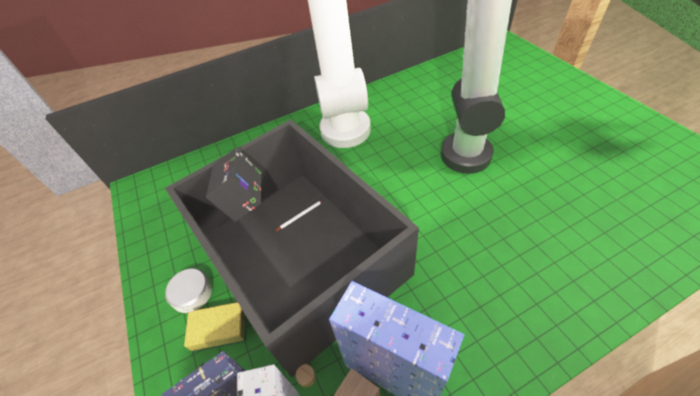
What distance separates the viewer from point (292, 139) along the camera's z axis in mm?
851

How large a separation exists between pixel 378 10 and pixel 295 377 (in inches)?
36.87

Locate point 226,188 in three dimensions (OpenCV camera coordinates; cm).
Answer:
(-21.9, -1.7, 65.2)

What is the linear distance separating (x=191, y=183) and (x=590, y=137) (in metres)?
0.971

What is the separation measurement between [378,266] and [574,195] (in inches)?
21.00

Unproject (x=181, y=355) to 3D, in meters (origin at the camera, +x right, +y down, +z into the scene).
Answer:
(-0.314, 0.294, 0.684)

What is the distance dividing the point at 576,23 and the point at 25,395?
2.768 metres

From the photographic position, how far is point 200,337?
0.667m

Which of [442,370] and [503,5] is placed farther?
[503,5]

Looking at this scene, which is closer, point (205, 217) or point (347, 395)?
point (347, 395)

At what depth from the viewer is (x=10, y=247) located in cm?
209.6

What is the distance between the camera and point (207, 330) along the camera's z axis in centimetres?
67.5

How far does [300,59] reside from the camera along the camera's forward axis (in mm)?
1014

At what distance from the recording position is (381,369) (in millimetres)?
529

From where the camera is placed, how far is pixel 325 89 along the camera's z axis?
2.919 ft

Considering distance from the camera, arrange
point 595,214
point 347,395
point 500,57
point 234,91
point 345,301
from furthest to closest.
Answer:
point 234,91, point 595,214, point 500,57, point 347,395, point 345,301

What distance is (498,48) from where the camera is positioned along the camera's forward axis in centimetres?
68.2
